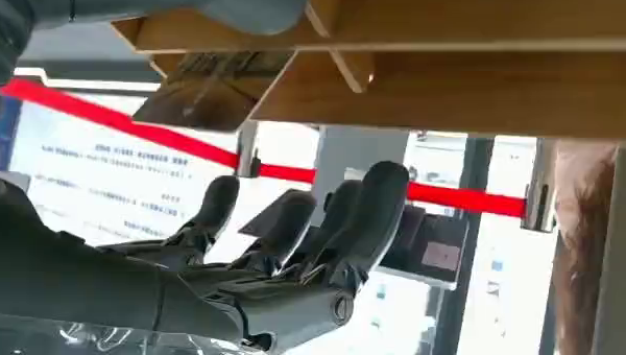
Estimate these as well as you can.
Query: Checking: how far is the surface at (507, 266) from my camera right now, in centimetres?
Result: 348.8
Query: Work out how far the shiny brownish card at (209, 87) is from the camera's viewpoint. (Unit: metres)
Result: 0.158
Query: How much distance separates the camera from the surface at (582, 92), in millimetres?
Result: 128
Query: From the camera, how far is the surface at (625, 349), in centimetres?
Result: 14.8
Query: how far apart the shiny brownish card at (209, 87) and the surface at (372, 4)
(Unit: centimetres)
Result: 6.2
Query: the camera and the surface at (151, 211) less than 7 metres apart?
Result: yes
